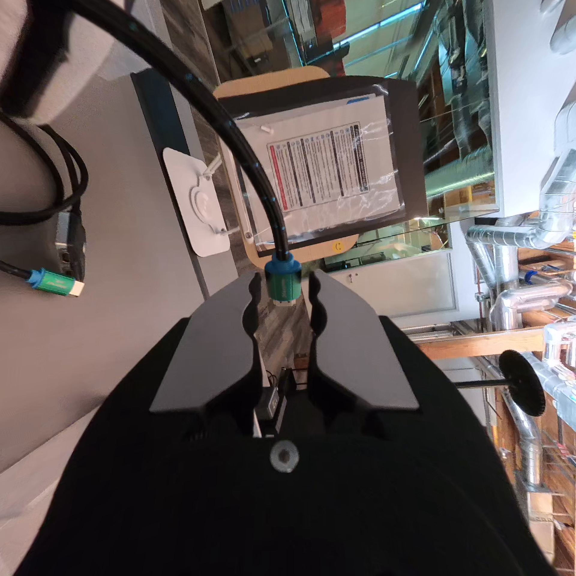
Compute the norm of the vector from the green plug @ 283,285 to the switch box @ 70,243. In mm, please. 217
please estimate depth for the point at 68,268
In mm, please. 238
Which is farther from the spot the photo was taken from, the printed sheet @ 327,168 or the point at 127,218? printed sheet @ 327,168
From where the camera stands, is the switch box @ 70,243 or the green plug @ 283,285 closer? green plug
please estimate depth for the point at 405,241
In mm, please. 3830
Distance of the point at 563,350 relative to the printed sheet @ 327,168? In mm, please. 3544
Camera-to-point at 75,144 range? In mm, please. 320
